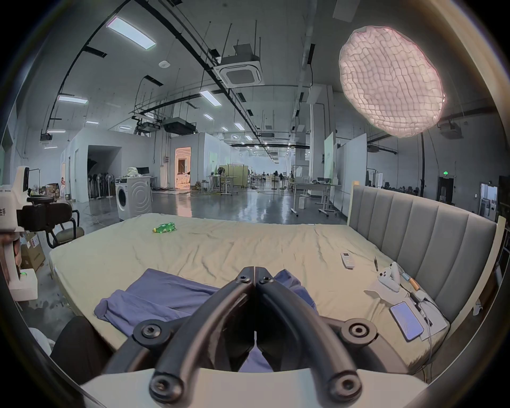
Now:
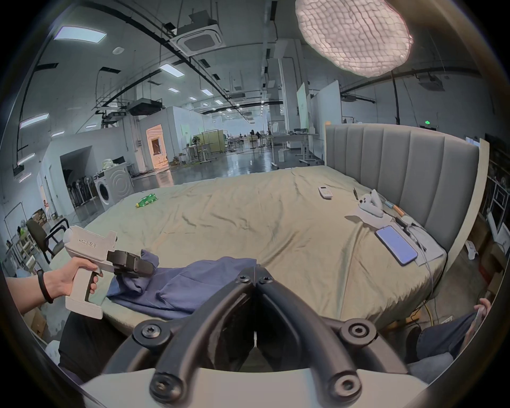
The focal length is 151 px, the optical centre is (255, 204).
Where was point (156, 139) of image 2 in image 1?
[183, 160]
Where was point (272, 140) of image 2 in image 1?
[295, 187]
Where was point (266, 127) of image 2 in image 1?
[289, 169]
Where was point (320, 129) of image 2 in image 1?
[344, 181]
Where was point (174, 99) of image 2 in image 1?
[208, 126]
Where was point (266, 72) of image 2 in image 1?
[297, 116]
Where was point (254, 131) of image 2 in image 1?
[278, 173]
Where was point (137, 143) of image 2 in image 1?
[164, 158]
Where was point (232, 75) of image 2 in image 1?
[265, 114]
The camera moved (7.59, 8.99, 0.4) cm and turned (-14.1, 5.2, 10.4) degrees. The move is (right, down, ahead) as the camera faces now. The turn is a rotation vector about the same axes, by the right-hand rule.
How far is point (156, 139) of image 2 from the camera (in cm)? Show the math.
Same point in image 1: (183, 160)
Lens distortion: too large to triangulate
Depth ≈ 620.5 cm
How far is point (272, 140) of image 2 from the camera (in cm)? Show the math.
Same point in image 1: (295, 187)
Lens distortion: small
With the camera's turn undone = (295, 187) rotated by (14.1, -5.2, -10.4) degrees = (275, 142)
Parallax in x = 275 - 272 = 3 px, too small to triangulate
Depth ≈ 310.3 cm
